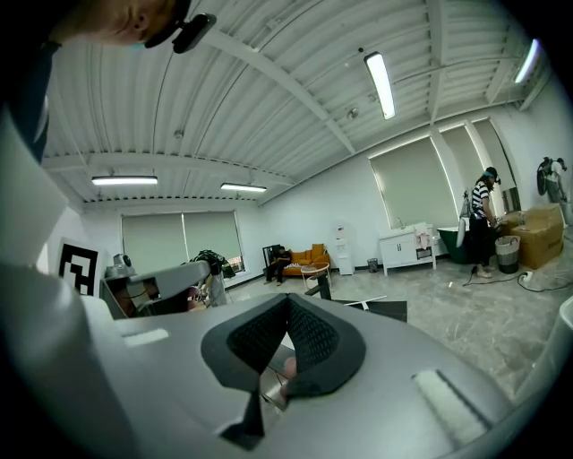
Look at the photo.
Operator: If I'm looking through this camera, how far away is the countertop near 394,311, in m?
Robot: I'd estimate 0.40 m.
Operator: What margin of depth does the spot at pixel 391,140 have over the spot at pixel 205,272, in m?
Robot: It's 2.01 m farther away.
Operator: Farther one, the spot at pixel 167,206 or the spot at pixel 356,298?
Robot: the spot at pixel 167,206
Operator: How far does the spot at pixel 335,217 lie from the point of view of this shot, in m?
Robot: That's 3.19 m.
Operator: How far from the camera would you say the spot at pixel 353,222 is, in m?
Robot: 2.93 m from the camera.
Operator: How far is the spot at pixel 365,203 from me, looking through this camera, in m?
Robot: About 2.72 m from the camera.
